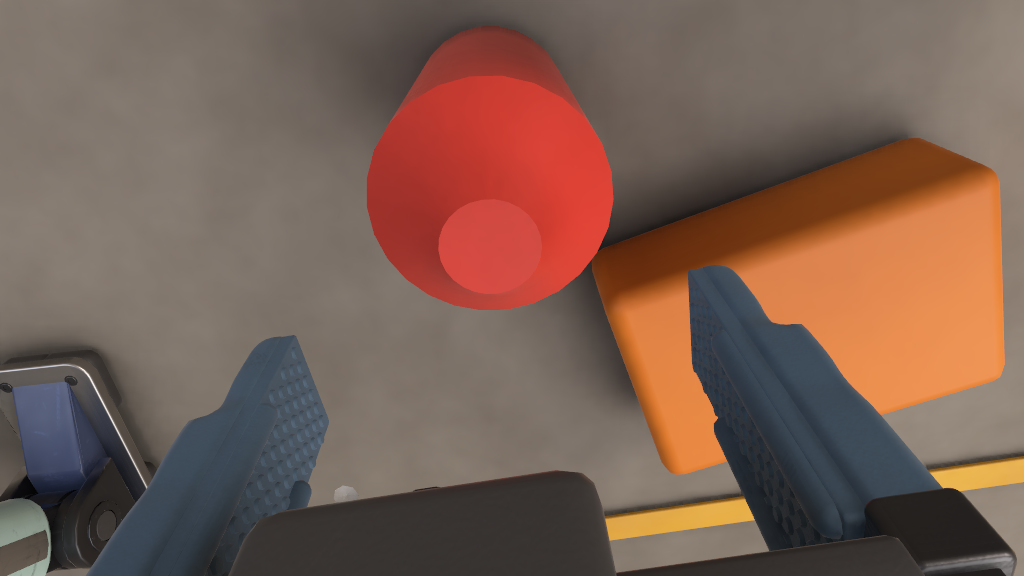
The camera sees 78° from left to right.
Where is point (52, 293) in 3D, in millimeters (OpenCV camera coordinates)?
(-314, 4, 430)

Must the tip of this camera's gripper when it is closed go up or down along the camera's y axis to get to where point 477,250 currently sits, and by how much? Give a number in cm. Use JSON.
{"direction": "up", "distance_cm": 2.7}

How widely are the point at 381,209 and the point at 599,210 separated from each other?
0.08 metres

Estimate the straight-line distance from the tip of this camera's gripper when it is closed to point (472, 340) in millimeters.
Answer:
302

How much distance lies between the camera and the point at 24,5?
0.35 metres

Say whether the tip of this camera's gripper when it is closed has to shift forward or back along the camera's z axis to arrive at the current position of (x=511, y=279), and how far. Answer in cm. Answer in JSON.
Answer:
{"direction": "forward", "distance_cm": 4.2}

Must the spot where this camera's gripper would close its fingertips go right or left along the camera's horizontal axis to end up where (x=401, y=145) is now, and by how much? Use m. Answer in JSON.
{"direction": "left", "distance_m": 0.034}

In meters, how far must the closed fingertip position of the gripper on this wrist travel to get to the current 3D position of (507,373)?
0.32

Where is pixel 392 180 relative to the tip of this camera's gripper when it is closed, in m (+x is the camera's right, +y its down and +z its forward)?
(-0.037, -0.052, 0.056)

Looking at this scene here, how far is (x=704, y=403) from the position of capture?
0.39 metres

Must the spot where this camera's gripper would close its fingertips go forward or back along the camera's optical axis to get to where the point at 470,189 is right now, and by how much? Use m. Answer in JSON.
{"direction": "forward", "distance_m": 0.032}

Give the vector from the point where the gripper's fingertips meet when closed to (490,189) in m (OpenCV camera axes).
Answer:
(-0.003, -0.045, 0.032)

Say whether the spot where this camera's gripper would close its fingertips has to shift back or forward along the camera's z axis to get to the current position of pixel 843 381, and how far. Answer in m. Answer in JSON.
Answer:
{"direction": "back", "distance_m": 0.053}

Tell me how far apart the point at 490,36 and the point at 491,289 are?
16.8 cm

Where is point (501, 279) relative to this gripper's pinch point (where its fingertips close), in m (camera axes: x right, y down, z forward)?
(0.000, -0.018, 0.042)

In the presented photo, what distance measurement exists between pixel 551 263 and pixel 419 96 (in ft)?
0.23

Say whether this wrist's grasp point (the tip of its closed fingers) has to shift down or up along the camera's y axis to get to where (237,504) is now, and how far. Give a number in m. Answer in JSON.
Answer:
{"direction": "down", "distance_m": 0.023}

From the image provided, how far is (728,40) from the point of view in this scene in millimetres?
367

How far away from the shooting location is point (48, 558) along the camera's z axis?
1.319ft

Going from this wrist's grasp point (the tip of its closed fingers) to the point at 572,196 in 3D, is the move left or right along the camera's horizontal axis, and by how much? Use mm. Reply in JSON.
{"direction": "right", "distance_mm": 24}
